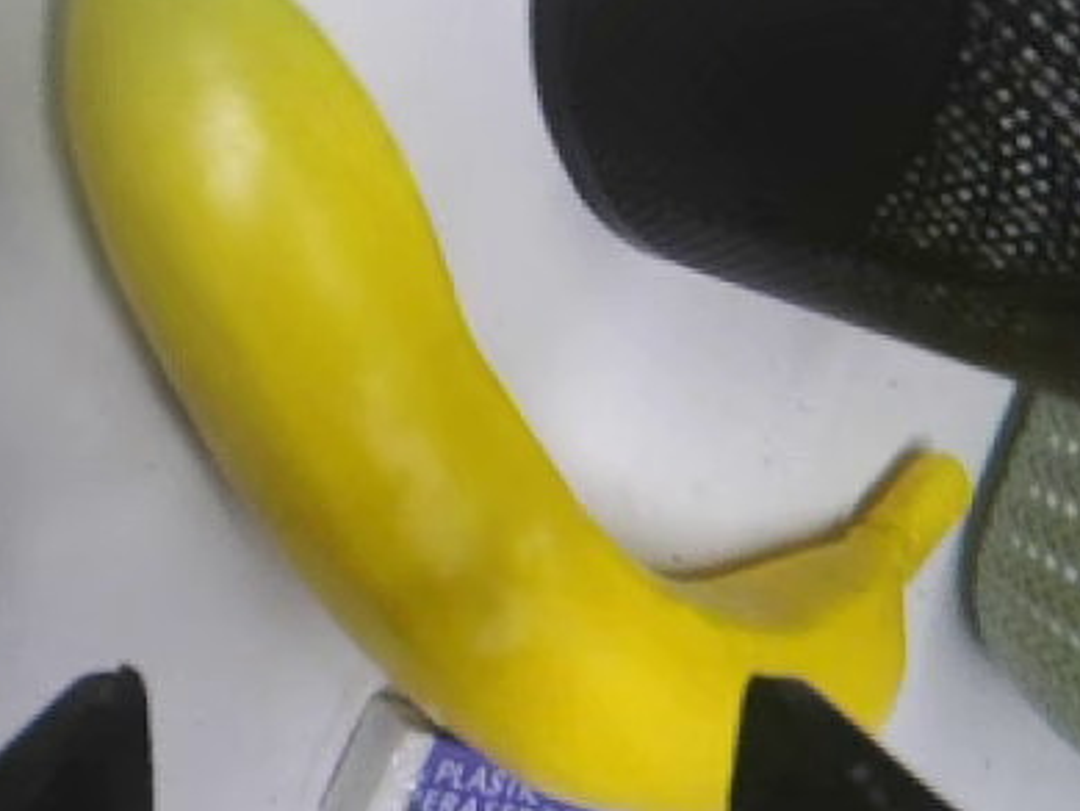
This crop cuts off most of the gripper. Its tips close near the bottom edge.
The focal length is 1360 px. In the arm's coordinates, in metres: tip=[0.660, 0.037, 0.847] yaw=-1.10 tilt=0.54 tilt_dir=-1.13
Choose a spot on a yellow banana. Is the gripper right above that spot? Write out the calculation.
Yellow banana: pixel (358, 433)
Where the gripper would land: (153, 480)
Gap right in the picture ≈ 0.013 m
Gap up in the picture ≈ 0.015 m
Picture right, in the arm's axes = (cos(yaw), sin(yaw)) = (cos(-1.10), sin(-1.10)) = (0.454, -0.891)
Picture up, in the arm's axes = (-sin(yaw), cos(yaw)) = (0.891, 0.454)
Move = gap right × picture right + gap up × picture up = 0.013 × (0.454, -0.891) + 0.015 × (0.891, 0.454) = (0.019, -0.005) m
Target = tip + move = (0.660, 0.037) + (0.019, -0.005) = (0.679, 0.032) m
Distance to move = √(0.019² + (-0.005)²) = 0.01965 m
Lined up (within 0.02 m)? 0.01965 < 0.02, so yes
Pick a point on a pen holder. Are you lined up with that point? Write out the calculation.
Pen holder: pixel (909, 45)
Where the gripper would land: (153, 480)
Gap right in the picture ≈ 0.052 m
Gap up in the picture ≈ 0.059 m
Picture right, in the arm's axes = (cos(yaw), sin(yaw)) = (cos(-1.10), sin(-1.10)) = (0.454, -0.891)
Picture up, in the arm's axes = (-sin(yaw), cos(yaw)) = (0.891, 0.454)
Move = gap right × picture right + gap up × picture up = 0.052 × (0.454, -0.891) + 0.059 × (0.891, 0.454) = (0.076, -0.020) m
Target = tip + move = (0.660, 0.037) + (0.076, -0.020) = (0.736, 0.017) m
Distance to move = √(0.076² + (-0.020)²) = 0.079 m
Lined up (within 0.02 m)? 0.079 ≥ 0.02, so no
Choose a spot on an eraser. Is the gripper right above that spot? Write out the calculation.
Eraser: pixel (466, 801)
Where the gripper would land: (153, 480)
Gap right in the picture ≈ 0.042 m
Gap up in the picture ≈ -0.059 m
Picture right, in the arm's axes = (cos(yaw), sin(yaw)) = (cos(-1.10), sin(-1.10)) = (0.454, -0.891)
Picture up, in the arm's axes = (-sin(yaw), cos(yaw)) = (0.891, 0.454)
Move = gap right × picture right + gap up × picture up = 0.042 × (0.454, -0.891) + (-0.059) × (0.891, 0.454) = (-0.034, -0.064) m
Target = tip + move = (0.660, 0.037) + (-0.034, -0.064) = (0.626, -0.027) m
Distance to move = √((-0.034)² + (-0.064)²) = 0.072 m
Lined up (within 0.02 m)? 0.072 ≥ 0.02, so no
